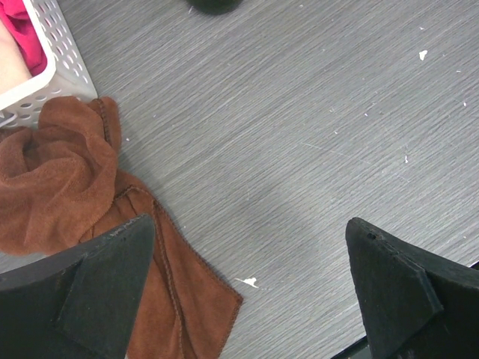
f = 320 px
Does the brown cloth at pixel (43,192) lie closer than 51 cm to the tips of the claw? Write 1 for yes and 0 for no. 1
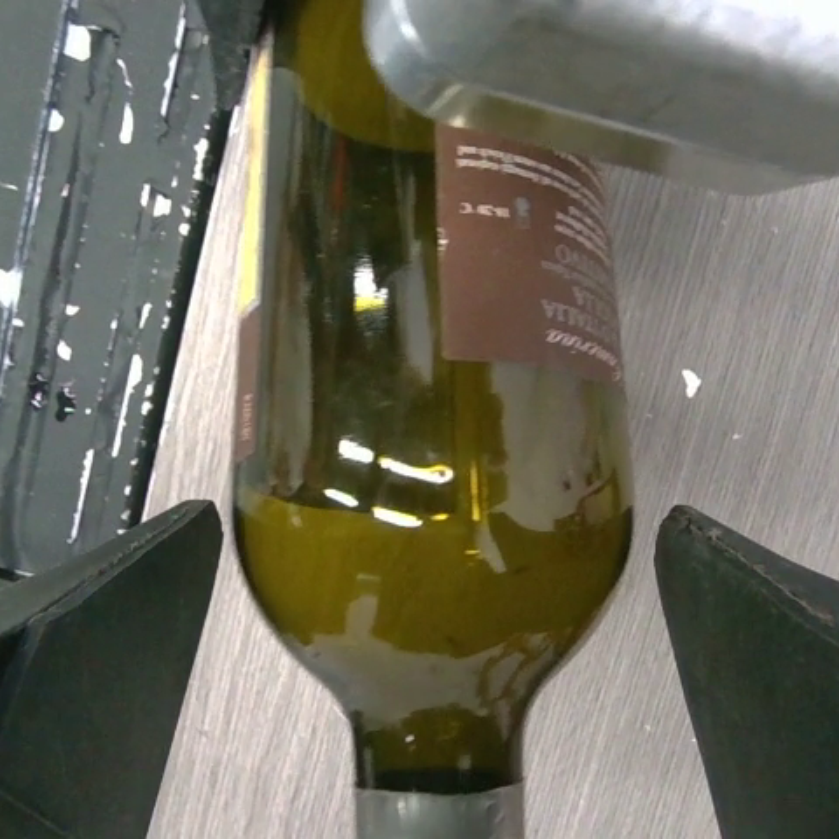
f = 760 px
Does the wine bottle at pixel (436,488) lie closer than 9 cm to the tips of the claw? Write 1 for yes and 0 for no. 1
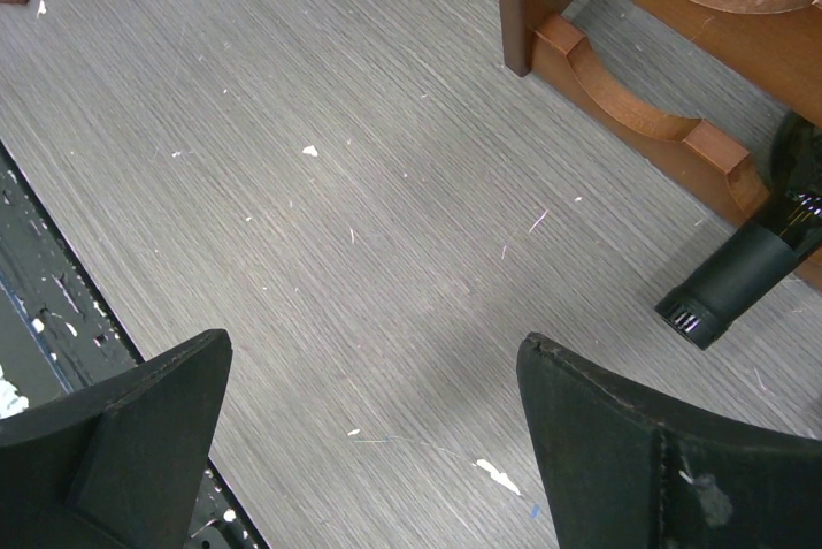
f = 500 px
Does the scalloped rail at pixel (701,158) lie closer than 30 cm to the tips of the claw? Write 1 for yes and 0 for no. 1
